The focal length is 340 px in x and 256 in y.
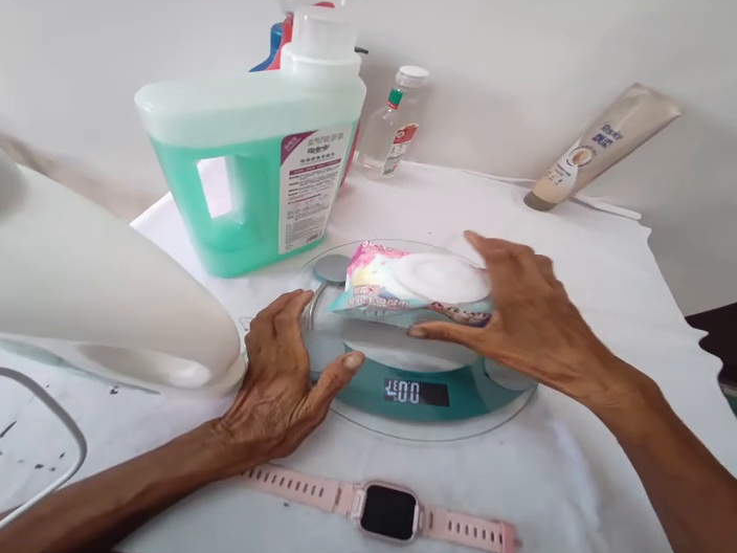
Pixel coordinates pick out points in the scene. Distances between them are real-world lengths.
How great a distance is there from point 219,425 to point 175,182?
0.791 feet

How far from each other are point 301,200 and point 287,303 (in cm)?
12.6

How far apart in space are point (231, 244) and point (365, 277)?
14.2 cm

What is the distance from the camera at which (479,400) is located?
1.124ft

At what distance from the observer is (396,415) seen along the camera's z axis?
322mm

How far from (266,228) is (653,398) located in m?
0.331

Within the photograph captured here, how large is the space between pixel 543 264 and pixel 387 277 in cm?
13.2

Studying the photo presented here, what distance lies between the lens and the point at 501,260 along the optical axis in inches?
11.14

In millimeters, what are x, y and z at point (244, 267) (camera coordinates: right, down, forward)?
(-142, -14, 370)

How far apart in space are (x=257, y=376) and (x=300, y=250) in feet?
0.637

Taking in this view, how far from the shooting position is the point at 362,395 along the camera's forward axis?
1.044 ft

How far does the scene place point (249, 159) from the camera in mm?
242

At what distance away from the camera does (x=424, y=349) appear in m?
0.381

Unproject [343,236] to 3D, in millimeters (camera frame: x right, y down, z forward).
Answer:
(-35, -75, 462)

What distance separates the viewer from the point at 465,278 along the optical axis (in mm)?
303

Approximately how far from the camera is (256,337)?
11.44 inches

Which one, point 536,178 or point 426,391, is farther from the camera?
point 536,178

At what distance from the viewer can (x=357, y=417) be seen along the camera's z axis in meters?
0.313

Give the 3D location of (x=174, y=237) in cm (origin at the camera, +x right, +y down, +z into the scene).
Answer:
(-23.5, -6.2, 38.0)
